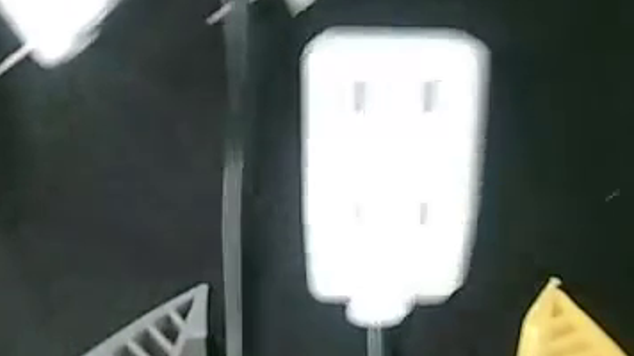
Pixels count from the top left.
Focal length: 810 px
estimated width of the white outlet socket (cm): 3.5
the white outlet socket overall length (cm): 6.0
